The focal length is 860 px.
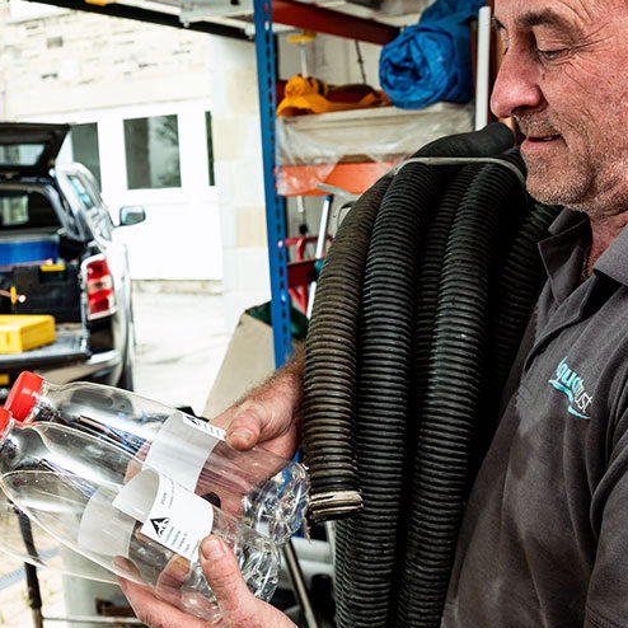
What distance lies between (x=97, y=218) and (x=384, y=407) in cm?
527

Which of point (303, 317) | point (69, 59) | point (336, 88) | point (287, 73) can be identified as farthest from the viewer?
point (69, 59)

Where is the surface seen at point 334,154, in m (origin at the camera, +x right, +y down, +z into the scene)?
(0.08, -0.59, 3.16)

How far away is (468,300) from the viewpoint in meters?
1.38

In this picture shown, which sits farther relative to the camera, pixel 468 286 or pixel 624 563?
pixel 468 286

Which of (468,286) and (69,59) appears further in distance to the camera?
(69,59)

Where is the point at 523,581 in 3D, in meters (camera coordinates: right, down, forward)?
(0.28, 0.35, 1.11)

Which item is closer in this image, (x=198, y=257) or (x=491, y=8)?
(x=491, y=8)

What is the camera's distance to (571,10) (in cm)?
99

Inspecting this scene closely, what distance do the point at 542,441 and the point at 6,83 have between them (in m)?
14.7

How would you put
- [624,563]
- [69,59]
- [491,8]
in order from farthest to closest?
[69,59]
[491,8]
[624,563]

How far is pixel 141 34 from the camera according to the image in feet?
42.4

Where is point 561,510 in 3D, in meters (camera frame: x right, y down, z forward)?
(0.30, 0.24, 1.03)

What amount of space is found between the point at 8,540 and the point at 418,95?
1.81 m

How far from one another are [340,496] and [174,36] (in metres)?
12.3

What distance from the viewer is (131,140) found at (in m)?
14.5

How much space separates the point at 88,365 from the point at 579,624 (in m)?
4.60

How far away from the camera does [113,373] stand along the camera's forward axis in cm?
550

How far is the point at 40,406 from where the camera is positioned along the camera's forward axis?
161 cm

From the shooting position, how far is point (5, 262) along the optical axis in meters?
6.17

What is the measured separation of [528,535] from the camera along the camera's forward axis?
1.07 meters

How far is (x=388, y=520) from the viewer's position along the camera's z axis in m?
1.42

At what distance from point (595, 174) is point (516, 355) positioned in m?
0.40
